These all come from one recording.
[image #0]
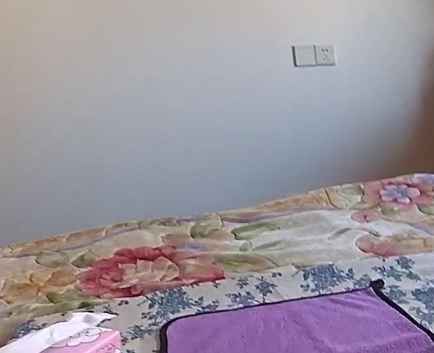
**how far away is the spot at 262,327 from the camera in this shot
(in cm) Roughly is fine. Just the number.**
55

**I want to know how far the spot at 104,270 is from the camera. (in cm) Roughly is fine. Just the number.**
89

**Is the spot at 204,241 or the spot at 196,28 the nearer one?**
spot at 204,241

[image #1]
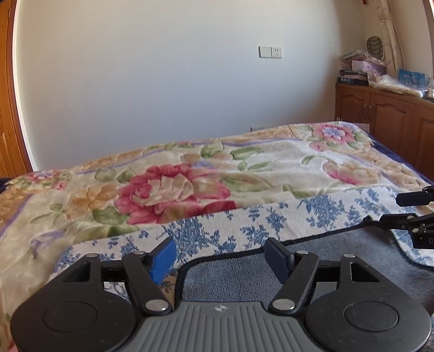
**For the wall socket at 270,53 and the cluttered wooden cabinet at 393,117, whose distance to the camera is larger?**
wall socket

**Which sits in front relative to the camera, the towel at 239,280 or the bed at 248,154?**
towel

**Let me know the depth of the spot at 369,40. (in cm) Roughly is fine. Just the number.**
123

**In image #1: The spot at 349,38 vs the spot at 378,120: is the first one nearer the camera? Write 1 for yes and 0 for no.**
0

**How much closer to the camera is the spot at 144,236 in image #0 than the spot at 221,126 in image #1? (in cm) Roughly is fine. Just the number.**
43

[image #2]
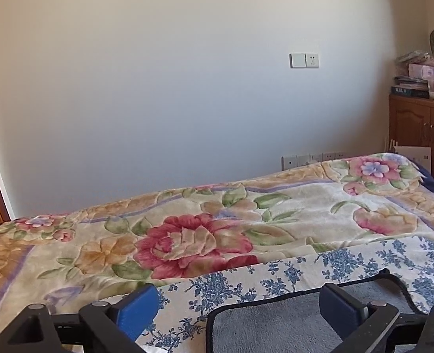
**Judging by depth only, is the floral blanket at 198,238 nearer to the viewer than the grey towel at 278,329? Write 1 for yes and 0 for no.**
0

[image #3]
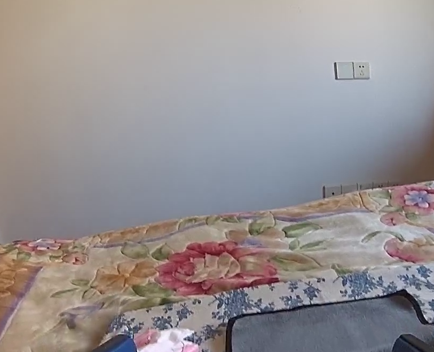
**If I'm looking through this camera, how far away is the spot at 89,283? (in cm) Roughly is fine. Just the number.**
85

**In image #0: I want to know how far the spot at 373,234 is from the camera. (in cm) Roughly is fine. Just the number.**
91

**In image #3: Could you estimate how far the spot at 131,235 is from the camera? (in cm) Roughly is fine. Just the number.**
110

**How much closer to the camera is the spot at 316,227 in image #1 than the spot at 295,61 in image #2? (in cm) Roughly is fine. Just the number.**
123

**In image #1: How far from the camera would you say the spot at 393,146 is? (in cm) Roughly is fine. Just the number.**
100

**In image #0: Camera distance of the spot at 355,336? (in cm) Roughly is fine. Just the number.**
49

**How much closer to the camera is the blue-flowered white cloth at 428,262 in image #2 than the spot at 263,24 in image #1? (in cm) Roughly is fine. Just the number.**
79

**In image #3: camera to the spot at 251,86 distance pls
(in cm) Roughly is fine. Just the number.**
178

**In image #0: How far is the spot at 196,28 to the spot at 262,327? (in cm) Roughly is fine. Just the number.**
146

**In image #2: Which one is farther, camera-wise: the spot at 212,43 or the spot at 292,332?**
spot at 212,43

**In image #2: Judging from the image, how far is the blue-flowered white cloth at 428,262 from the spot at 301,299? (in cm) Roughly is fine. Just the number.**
26

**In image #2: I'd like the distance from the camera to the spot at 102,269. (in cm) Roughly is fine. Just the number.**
58

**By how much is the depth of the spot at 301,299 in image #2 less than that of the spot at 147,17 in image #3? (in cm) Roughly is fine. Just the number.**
131

